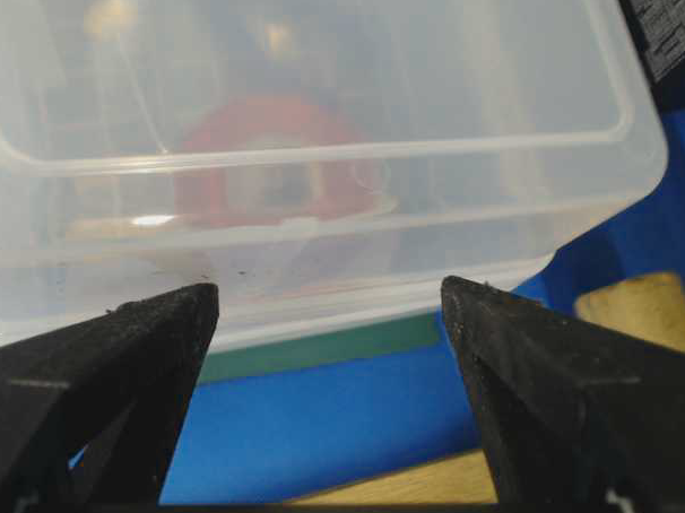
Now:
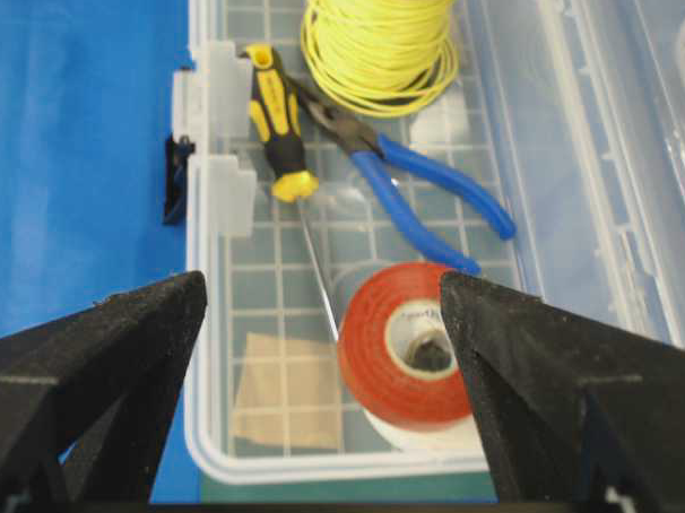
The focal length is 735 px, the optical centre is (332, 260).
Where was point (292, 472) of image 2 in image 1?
hidden
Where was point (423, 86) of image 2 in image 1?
out of view
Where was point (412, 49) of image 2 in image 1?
out of view
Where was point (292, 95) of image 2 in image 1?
out of view
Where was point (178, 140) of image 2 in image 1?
out of view
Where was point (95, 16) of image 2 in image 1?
out of view
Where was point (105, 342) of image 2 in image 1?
on the gripper
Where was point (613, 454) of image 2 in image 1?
on the gripper
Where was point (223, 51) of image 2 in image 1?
out of view
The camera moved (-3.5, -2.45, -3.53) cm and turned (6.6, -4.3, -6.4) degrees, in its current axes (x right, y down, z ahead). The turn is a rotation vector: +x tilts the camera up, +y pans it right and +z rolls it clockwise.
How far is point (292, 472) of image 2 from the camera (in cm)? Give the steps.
Match in image 1: hidden, so can't triangulate
Estimated depth ≈ 26.1 cm
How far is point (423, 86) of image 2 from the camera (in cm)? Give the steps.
Match in image 1: out of view, so can't triangulate
Estimated depth ≈ 42.9 cm
